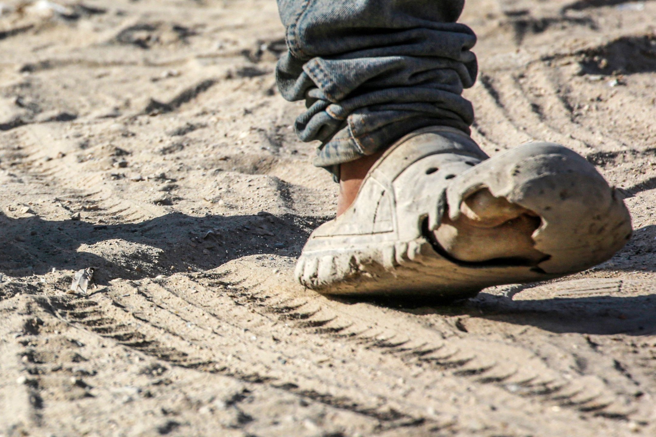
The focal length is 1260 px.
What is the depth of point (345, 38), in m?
0.95
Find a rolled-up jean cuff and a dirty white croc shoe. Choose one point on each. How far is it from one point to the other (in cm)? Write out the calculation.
Rolled-up jean cuff: at (373, 141), depth ≈ 96.1 cm
Dirty white croc shoe: at (433, 206), depth ≈ 88.2 cm
Difference in the image plane ≈ 5.4 cm
Depth difference = 96.1 - 88.2 = 7.9 cm
Straight-line distance = sqrt(difference in the image plane^2 + depth difference^2) = sqrt(5.4^2 + 7.9^2) = 9.6 cm
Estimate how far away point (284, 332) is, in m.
0.92
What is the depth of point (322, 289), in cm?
96.8
